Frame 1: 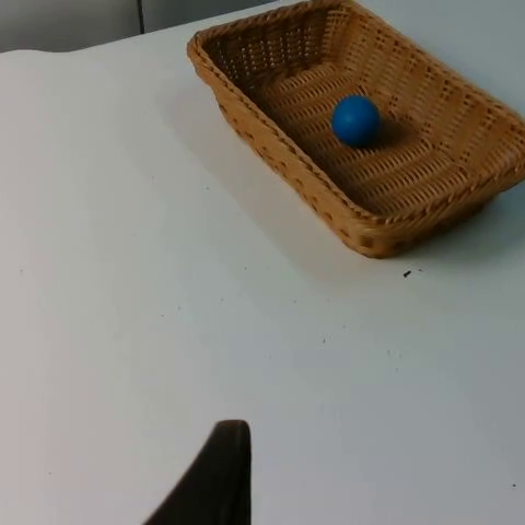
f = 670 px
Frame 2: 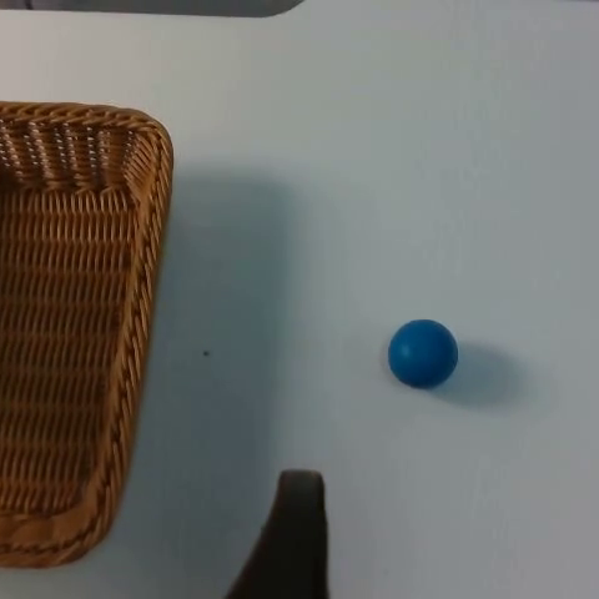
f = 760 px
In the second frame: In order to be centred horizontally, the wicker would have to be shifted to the right.
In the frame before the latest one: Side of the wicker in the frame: right.
